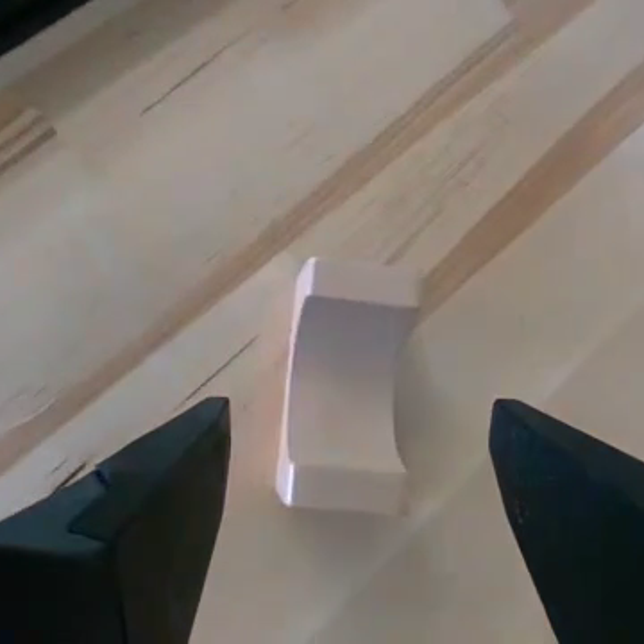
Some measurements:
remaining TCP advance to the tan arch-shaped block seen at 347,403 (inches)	2.0
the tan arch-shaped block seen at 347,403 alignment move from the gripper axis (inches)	0.1 to the left, then 0.8 down
